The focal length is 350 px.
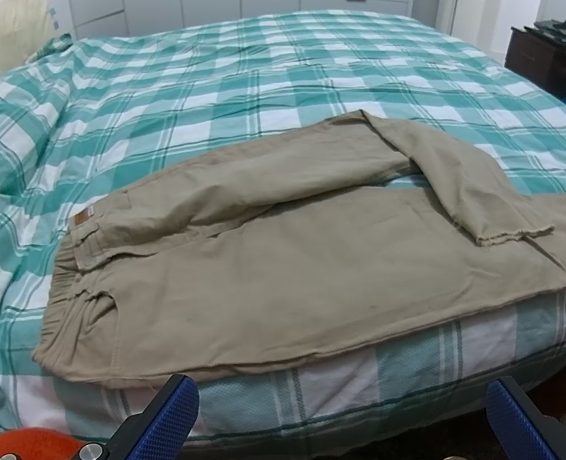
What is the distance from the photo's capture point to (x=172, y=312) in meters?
0.335

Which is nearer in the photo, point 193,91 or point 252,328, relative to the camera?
point 252,328

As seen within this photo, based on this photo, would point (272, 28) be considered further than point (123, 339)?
Yes

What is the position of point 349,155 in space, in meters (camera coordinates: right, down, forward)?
(0.101, -0.118, 0.530)

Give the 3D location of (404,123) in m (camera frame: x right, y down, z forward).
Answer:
(0.211, -0.198, 0.580)

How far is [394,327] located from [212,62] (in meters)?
0.974

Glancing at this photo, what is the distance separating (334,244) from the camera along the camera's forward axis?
1.280ft

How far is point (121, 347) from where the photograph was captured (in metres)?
0.298

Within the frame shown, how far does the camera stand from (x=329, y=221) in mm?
420

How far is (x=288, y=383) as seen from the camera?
0.956 feet

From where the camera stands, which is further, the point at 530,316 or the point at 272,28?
the point at 272,28

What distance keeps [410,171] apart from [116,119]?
679mm

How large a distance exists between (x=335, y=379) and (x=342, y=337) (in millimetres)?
42

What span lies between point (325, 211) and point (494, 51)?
2.926 meters

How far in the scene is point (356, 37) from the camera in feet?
3.562

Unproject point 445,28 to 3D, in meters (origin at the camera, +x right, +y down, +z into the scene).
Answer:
(1.174, -1.639, 2.187)

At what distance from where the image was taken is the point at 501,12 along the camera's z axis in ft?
6.689

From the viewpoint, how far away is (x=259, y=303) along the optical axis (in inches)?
13.27

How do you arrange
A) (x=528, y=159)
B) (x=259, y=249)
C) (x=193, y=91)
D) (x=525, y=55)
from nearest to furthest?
(x=259, y=249) < (x=528, y=159) < (x=193, y=91) < (x=525, y=55)

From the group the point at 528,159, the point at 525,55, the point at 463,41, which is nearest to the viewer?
the point at 528,159

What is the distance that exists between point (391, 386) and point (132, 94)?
0.936 m

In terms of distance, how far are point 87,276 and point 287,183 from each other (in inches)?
11.19

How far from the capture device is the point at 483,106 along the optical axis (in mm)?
693
